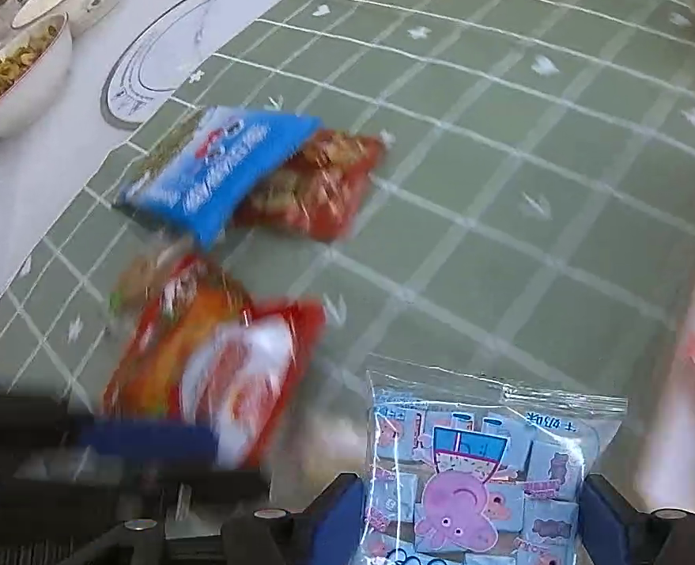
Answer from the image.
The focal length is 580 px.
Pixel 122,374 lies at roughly 12.3 inches from the camera.
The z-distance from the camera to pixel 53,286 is 15.0 inches.
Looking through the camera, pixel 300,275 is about 12.0 inches away.
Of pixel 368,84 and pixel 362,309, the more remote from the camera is pixel 368,84.
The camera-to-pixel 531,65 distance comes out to 13.3 inches.
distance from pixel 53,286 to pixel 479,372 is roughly 11.9 inches
